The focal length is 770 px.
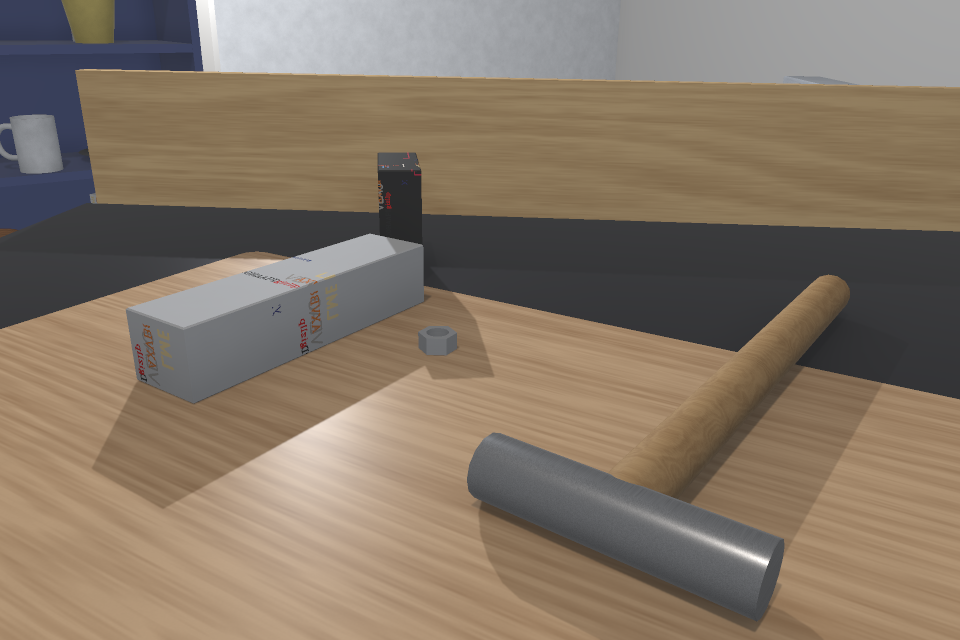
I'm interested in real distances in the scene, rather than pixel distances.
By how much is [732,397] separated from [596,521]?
110 mm

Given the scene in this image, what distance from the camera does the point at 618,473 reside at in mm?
278

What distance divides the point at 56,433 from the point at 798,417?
0.345 m

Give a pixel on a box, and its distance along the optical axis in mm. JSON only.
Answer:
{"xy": [271, 314], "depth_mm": 405}

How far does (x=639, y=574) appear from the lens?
26.5 cm

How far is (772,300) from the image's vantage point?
0.531 meters

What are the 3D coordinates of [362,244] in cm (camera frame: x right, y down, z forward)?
(-7.6, -4.9, 49.8)

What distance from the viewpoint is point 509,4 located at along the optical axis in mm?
3824

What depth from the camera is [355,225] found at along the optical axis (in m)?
0.705

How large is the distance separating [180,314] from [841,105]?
2.054 feet

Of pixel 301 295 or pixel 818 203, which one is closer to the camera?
pixel 301 295

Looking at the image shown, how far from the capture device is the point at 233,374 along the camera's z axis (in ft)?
1.287

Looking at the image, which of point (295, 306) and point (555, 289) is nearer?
point (295, 306)

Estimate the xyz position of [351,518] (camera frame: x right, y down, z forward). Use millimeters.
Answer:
(-49, 75, 292)

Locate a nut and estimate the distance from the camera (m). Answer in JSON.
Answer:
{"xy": [437, 340], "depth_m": 0.431}

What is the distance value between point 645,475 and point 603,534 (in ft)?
0.096

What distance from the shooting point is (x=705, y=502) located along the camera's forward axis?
1.002 feet

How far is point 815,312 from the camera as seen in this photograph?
44.2 centimetres

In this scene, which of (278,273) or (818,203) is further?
(818,203)
